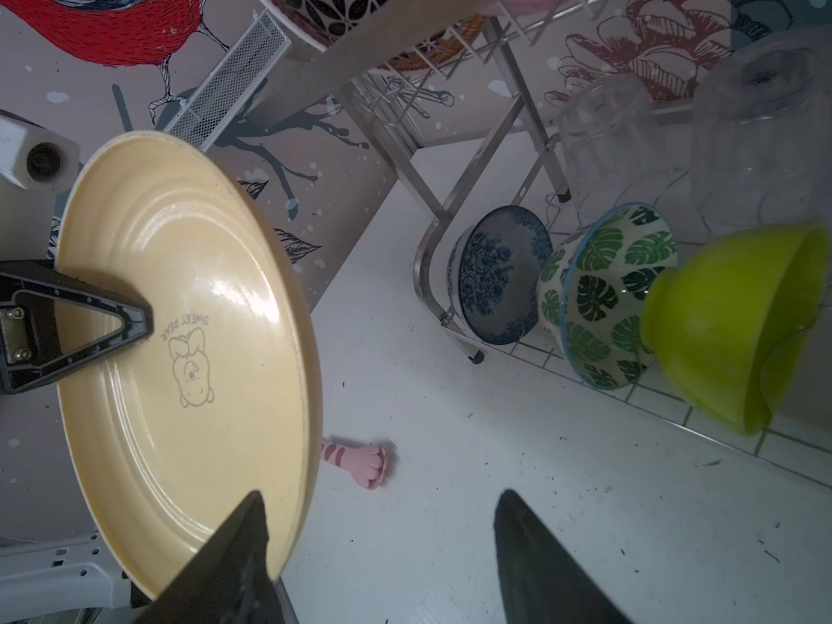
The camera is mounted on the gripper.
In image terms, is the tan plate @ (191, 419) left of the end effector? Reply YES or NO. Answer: YES
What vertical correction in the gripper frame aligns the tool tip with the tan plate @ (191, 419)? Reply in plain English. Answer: It's 1.7 inches down in the gripper's frame.
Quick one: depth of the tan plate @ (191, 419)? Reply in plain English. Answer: Maybe 7.2 inches.
